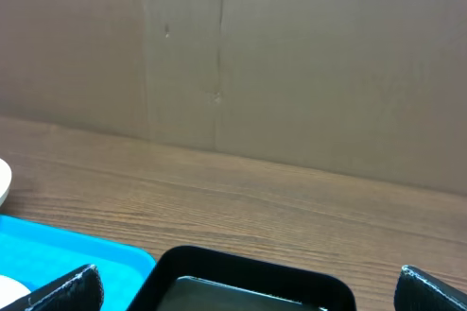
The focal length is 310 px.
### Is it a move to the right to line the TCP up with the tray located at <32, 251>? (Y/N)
N

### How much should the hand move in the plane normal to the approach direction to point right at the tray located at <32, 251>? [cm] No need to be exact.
left by 24 centimetres / down by 16 centimetres

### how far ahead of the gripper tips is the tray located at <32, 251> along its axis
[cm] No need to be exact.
20 centimetres

